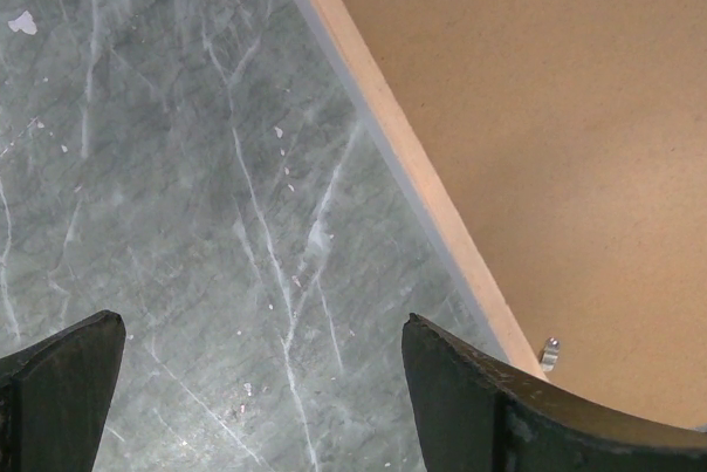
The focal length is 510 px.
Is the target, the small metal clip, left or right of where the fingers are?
Right.

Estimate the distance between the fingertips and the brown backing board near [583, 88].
Around 22.8 cm.

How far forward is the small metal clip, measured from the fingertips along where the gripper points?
Around 6.6 cm.

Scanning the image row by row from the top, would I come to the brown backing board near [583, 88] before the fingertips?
Yes.

